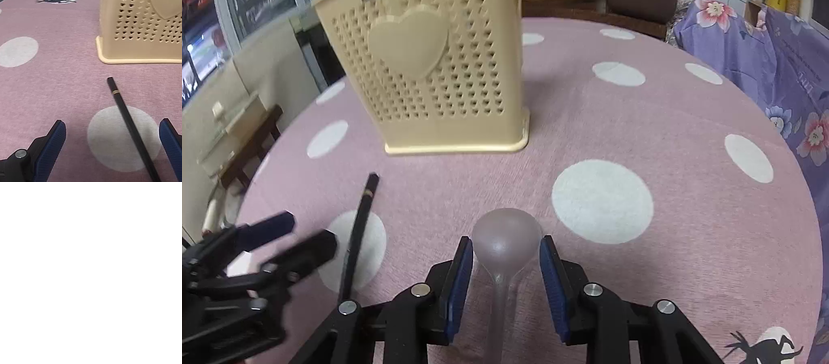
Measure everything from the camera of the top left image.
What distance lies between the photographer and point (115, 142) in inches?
5.52

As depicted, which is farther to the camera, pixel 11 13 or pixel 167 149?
pixel 11 13

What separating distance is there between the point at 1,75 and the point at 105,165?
0.163m

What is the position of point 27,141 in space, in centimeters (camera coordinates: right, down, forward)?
(-6.1, 4.8, 13.7)

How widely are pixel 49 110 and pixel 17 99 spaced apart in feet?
0.133

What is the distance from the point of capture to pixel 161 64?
20.6cm

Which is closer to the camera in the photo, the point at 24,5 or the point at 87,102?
the point at 87,102

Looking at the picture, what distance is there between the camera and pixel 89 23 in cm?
26.4

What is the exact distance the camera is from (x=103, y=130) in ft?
0.484

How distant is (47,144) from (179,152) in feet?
0.244

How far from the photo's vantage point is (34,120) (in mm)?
152

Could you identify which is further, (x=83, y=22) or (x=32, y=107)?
(x=83, y=22)

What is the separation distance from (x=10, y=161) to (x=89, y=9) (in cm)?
30.8

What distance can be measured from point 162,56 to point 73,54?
0.401ft

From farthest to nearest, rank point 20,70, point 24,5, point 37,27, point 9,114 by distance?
point 24,5 → point 37,27 → point 20,70 → point 9,114

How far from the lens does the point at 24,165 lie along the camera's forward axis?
0.072 meters

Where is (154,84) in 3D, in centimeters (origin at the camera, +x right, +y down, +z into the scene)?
(7.6, -0.7, 18.3)

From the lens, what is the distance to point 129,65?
0.201m

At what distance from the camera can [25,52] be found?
213 millimetres

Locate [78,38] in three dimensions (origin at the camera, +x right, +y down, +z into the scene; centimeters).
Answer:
(-2.0, -7.9, 23.4)

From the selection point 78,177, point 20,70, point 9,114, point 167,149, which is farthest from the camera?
point 20,70

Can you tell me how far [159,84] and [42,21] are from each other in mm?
228

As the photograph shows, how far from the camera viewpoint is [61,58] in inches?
8.12
